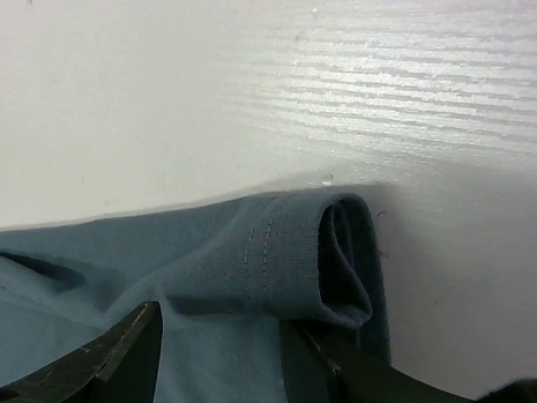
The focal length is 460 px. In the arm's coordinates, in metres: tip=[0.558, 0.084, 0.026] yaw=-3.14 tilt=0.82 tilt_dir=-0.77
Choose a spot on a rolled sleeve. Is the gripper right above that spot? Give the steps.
Rolled sleeve: pixel (315, 263)
Going straight down, the gripper lands at: (221, 311)
Error right in the picture ≈ 0.036 m
Error up in the picture ≈ 0.026 m
Picture right, in the arm's axes = (cos(yaw), sin(yaw)) = (cos(-3.14), sin(-3.14)) = (-1.000, -0.002)
Picture up, in the arm's axes = (-sin(yaw), cos(yaw)) = (0.002, -1.000)
Move = error right * picture right + error up * picture up = 0.036 * (-1.000, -0.002) + 0.026 * (0.002, -1.000) = (-0.036, -0.026) m
Target = tip + move = (0.558, 0.084) + (-0.036, -0.026) = (0.522, 0.058) m
Length of the move = sqrt((-0.036)^2 + (-0.026)^2) = 0.044 m
Lined up (within 0.02 m)? 0.044 >= 0.02, so no
